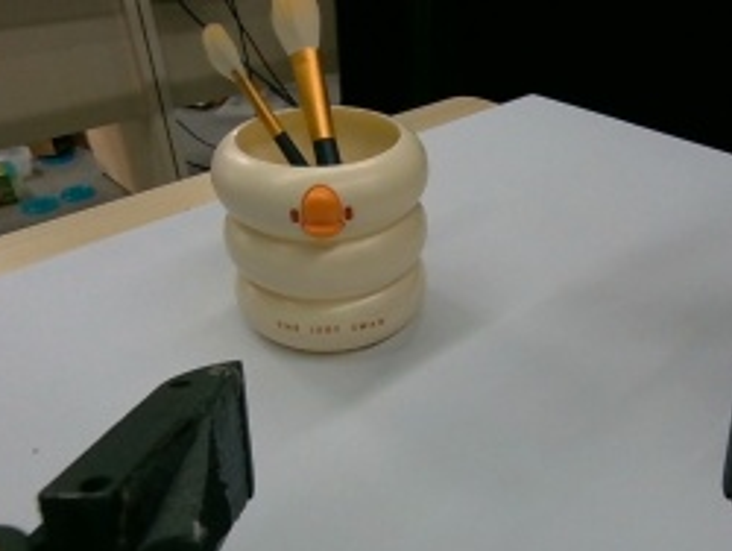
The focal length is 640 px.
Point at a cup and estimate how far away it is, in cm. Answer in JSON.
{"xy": [323, 224], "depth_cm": 27.2}
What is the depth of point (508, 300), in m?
0.378
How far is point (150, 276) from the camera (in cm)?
38.5
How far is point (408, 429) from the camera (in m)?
0.293
